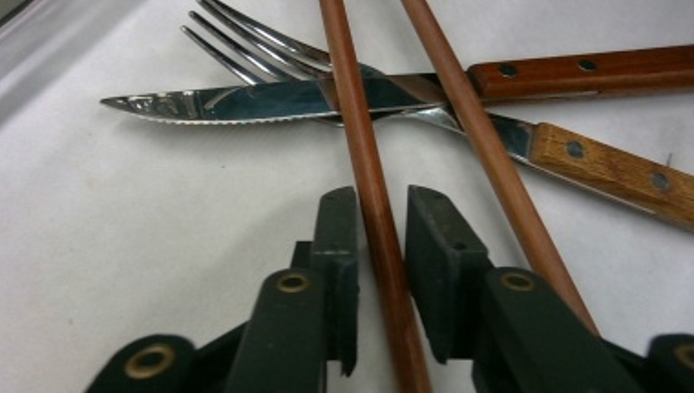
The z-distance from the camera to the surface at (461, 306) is 7.1 centimetres.
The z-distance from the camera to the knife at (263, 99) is 11.0 centimetres.
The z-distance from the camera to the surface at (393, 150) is 12.0 centimetres.
